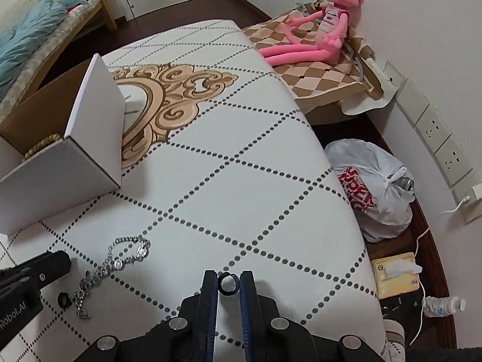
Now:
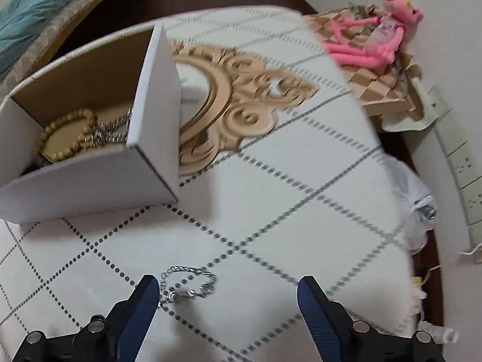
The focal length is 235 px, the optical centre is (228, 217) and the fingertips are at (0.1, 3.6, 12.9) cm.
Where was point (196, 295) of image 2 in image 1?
[135, 260]
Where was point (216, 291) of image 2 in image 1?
[150, 253]
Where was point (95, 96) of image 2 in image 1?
[61, 123]
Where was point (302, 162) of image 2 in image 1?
[220, 137]
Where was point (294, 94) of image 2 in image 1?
[215, 86]
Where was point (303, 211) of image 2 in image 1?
[221, 174]
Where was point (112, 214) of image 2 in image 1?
[74, 209]
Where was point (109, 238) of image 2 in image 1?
[72, 228]
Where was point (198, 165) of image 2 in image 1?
[135, 158]
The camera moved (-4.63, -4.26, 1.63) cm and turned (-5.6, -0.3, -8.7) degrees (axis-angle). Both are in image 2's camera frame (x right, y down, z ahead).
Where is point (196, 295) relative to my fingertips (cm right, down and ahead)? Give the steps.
In image 1: (135, 260)
Lens distortion: small
With the camera's turn undone = (135, 260) rotated by (5.6, 0.3, 8.7) degrees = (134, 222)
Shift in y = 222 - 295 = -73 px
Pixels from centre = 222 - 217 = 5 px
Depth = (focal length × move down - pixels from centre × move ahead) / shift = (235 × (-4.26) - 5 × 1.63) / (-73) = (-1001.1 - 8.15) / (-73) = -1009.25 / (-73) = 13.8 cm
Right of the camera = (x - centre x) × depth / focal length = (196 - 228) × 13.8 / 235 = -1.9 cm
Down from the camera = (y - centre y) × depth / focal length = (295 - 217) × 13.8 / 235 = 4.6 cm
From the fingertips = (right, down, depth) - fingertips = (-1.9, 4.6, 13.8) - (0.1, 3.6, 12.9) = (-2.0, 1.0, 0.9) cm
Between the fingers? maybe
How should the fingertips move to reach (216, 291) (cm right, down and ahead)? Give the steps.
In image 1: (150, 253)
Lens distortion: small
With the camera's turn undone = (150, 253) rotated by (5.6, 0.3, 8.7) degrees = (149, 218)
Shift in y = 218 - 291 = -73 px
Pixels from centre = 218 - 217 = 1 px
Depth = (focal length × move down - pixels from centre × move ahead) / shift = (235 × (-4.26) - 1 × 1.63) / (-73) = (-1001.1 - 1.63) / (-73) = -1002.73 / (-73) = 13.7 cm
Right of the camera = (x - centre x) × depth / focal length = (216 - 228) × 13.7 / 235 = -0.7 cm
Down from the camera = (y - centre y) × depth / focal length = (291 - 217) × 13.7 / 235 = 4.3 cm
From the fingertips = (right, down, depth) - fingertips = (-0.7, 4.3, 13.7) - (0.1, 3.6, 12.9) = (-0.8, 0.7, 0.8) cm
Between the fingers? maybe
